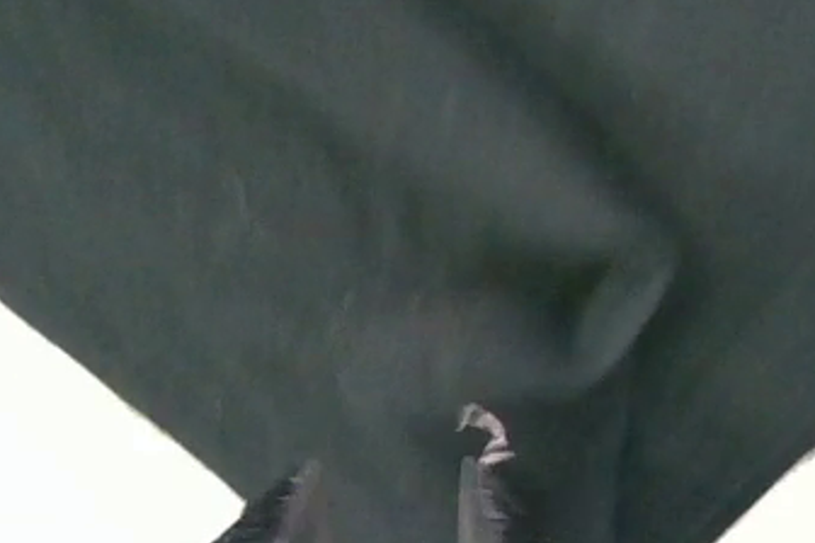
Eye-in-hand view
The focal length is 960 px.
<question>Relative to the hand, does the black cloth at column 612, row 117 fall on the left or right? Use a full sentence.</question>
<answer>From the hand's current position, the black cloth at column 612, row 117 is to the right.</answer>
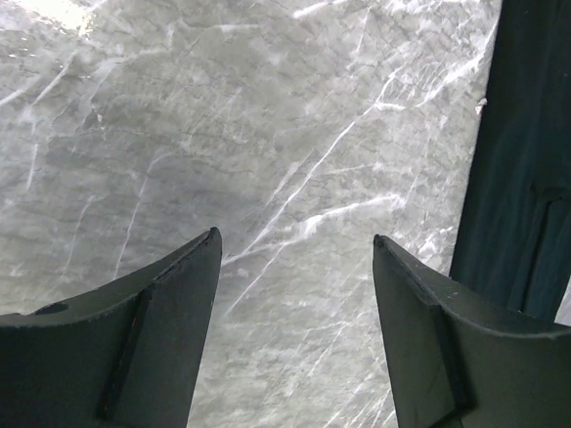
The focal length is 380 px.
<question>Relative to the hand, does the black fabric at column 554, row 110 fall on the left or right? Use a full sentence.</question>
<answer>From the hand's current position, the black fabric at column 554, row 110 is to the right.</answer>
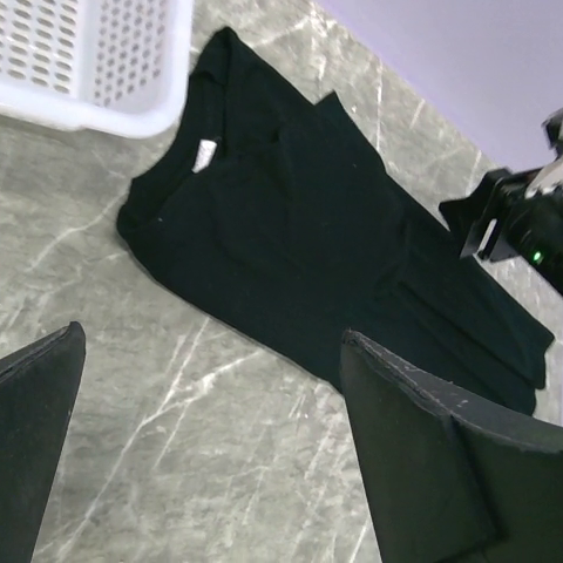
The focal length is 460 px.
<question>Relative to the hand, does the black cloth at column 292, row 239 fall on the left or right? Use a full sentence.</question>
<answer>From the hand's current position, the black cloth at column 292, row 239 is to the right.</answer>
